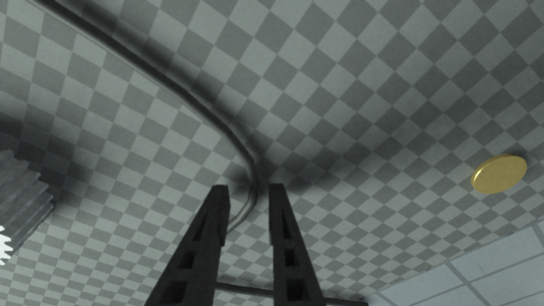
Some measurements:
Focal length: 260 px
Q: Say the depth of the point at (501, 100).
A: Close to 89 mm.
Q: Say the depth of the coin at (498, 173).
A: Close to 104 mm.
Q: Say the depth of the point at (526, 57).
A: Close to 81 mm.
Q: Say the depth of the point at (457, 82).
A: Close to 85 mm.
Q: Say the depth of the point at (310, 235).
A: Close to 126 mm.
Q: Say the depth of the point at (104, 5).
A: Close to 71 mm.
